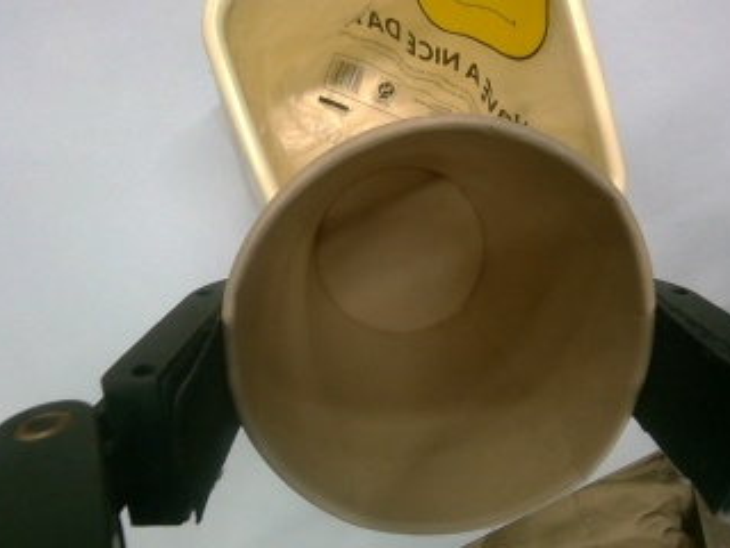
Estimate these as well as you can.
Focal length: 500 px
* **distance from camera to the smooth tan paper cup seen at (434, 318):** 14 cm
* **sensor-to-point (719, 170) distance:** 39 cm
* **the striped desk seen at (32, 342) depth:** not visible
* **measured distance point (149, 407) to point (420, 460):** 5 cm
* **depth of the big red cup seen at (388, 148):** no big red cup in view
